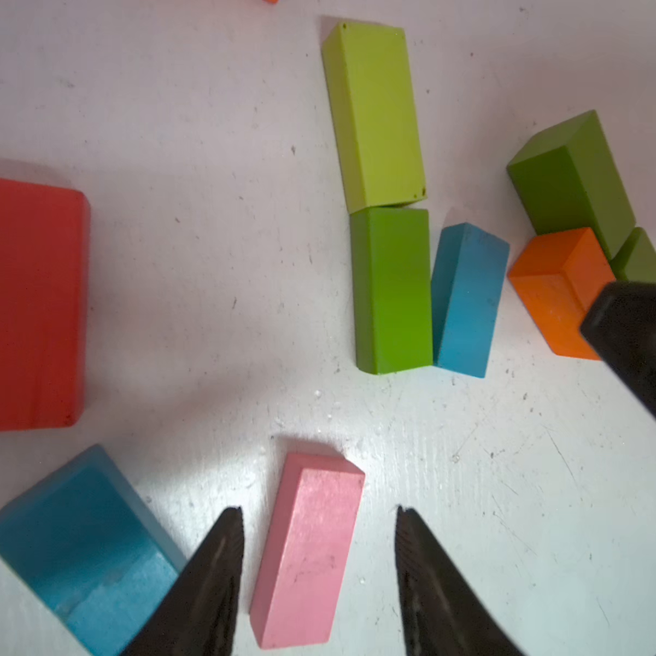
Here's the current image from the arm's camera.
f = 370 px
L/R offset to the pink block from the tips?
0.3 cm left
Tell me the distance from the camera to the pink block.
13.2 cm
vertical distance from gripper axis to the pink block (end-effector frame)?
4.2 cm down
